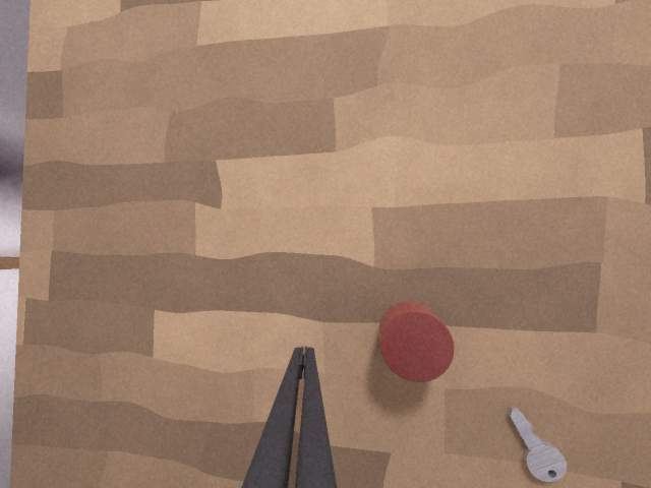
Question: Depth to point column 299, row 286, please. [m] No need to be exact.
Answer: 0.17m

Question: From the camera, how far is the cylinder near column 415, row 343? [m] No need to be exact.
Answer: 0.13m

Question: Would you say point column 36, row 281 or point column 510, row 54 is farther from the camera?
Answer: point column 36, row 281

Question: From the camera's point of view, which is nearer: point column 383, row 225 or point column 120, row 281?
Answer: point column 383, row 225

